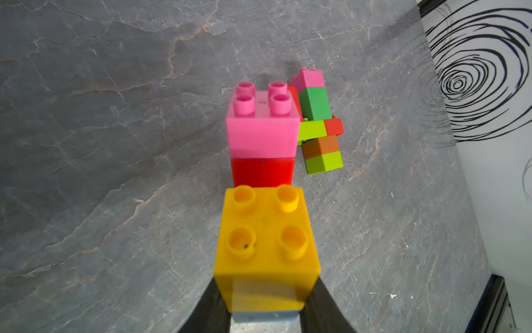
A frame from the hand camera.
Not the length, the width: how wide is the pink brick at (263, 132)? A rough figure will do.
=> approximately 3 centimeters
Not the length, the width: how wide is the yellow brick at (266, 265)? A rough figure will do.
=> approximately 3 centimeters
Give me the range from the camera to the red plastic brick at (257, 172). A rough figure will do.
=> approximately 10 centimeters
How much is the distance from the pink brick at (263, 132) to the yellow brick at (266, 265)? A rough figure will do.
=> approximately 5 centimeters
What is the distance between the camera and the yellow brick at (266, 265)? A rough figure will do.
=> approximately 6 centimeters
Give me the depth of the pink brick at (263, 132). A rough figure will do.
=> approximately 8 centimeters
